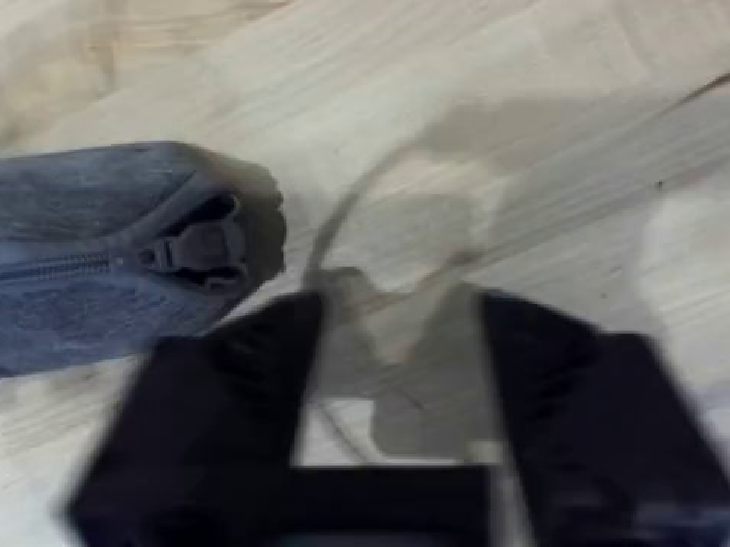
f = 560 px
depth at the point at <199, 87>	249 mm.
distant one of the point at <99, 294>, the point at <304, 237>	The point at <304, 237>.
the point at <548, 294> z-depth	226 mm.
the point at <426, 249> camera depth	235 mm.
true distance the point at <304, 237> to the point at <420, 211>	52 mm.
